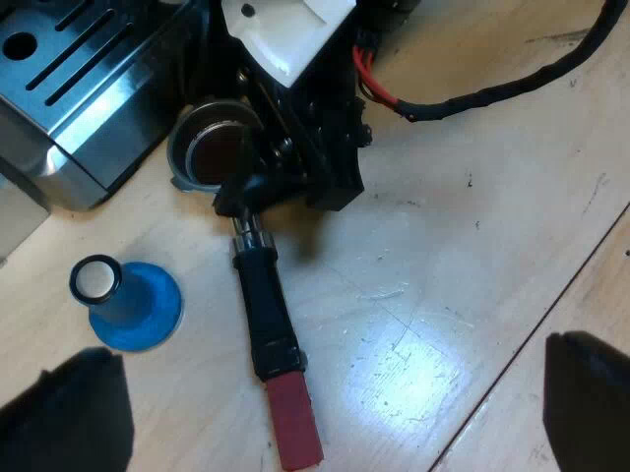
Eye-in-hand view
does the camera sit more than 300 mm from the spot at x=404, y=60 Yes.
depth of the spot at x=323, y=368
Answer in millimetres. 335 mm.
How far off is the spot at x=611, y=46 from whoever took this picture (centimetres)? Looks like 40 cm.
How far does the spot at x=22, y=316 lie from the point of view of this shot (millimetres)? Around 345 mm.
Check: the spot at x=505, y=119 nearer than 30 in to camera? Yes.
